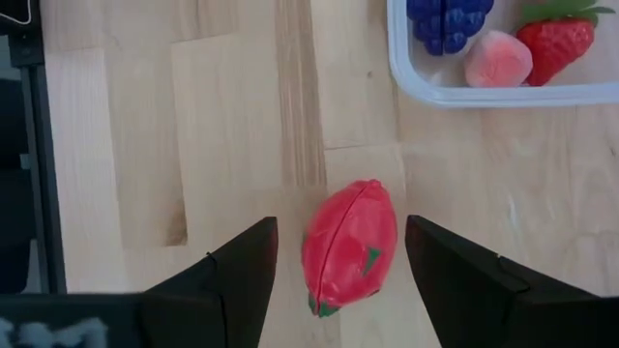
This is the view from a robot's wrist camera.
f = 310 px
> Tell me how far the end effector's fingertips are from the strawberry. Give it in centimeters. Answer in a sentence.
Measured from the fingertips, the strawberry is 15 centimetres away.
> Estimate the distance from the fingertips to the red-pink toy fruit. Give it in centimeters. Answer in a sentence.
From the fingertips, the distance to the red-pink toy fruit comes to 4 centimetres.
